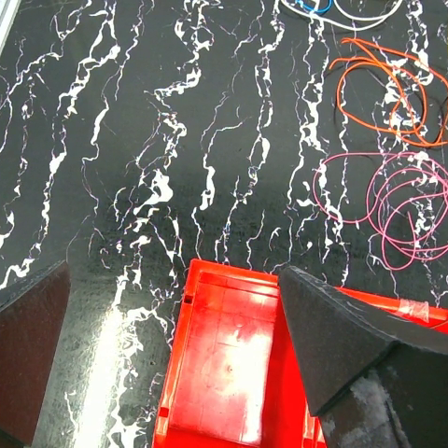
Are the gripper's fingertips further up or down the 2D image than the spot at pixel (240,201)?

down

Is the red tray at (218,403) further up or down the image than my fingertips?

down

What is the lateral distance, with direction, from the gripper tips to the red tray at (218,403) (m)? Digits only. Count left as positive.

-0.038

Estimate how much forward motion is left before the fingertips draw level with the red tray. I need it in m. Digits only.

0.016

